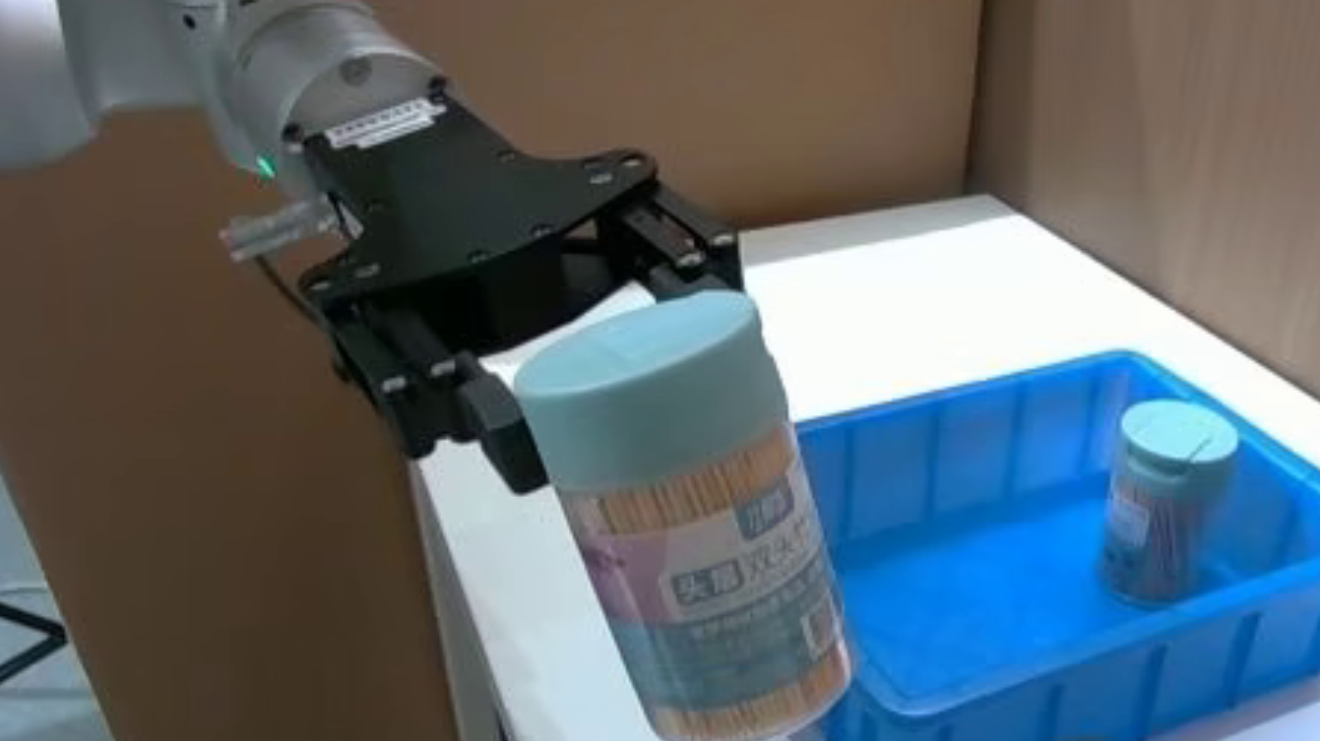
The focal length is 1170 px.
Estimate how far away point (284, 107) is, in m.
0.312
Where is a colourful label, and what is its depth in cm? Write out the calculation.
Location: (722, 606)
Edge pixels: (605, 613), (825, 556)
Size in the image = sqrt((825 - 605)^2 + (613 - 556)^2) = 227 px
Physical size: about 4.4 cm
Distance from the camera = focal length * physical size / size in the image = 1170 * 4.4 / 227 = 22.7 cm
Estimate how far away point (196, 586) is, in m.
0.799
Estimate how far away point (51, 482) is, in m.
0.720
